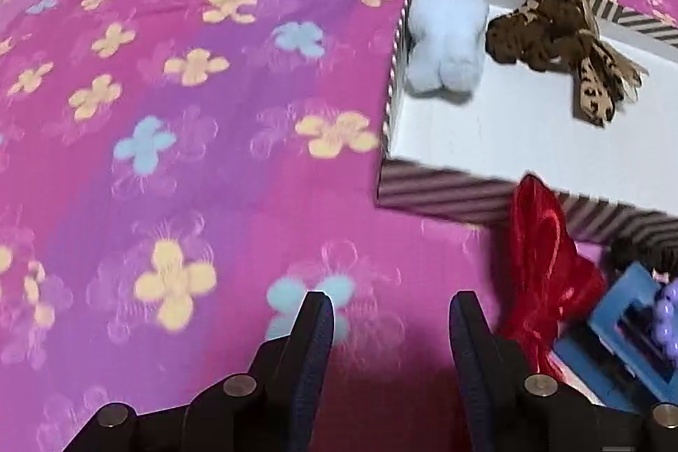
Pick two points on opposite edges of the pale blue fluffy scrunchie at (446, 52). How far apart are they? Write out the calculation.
Physical size ≈ 4.4 cm
Edges: (409, 34), (484, 40)
Size in the image = √((484 - 409)² + (40 - 34)²) = 75 px
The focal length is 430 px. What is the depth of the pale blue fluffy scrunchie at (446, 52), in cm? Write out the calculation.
Depth = focal length × physical size / size in the image = 430 × 4.4 / 75 = 25.2 cm
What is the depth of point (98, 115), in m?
0.222
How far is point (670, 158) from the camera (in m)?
0.259
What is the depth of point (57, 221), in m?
0.177
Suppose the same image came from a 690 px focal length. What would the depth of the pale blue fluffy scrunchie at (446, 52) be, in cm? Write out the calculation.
Depth = focal length × physical size / size in the image = 690 × 4.4 / 75 = 40.5 cm
